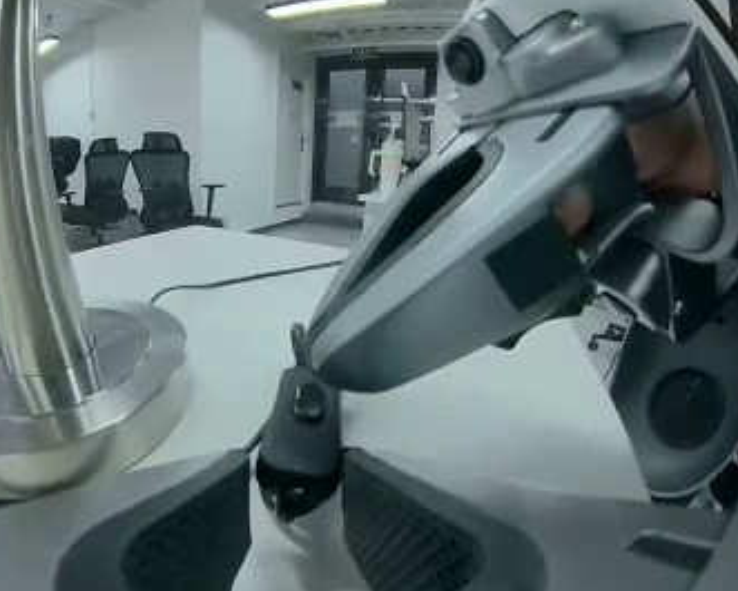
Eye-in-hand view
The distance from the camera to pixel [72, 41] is 257 cm.
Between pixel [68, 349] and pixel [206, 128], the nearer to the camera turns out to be pixel [68, 349].
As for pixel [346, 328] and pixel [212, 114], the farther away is pixel [212, 114].
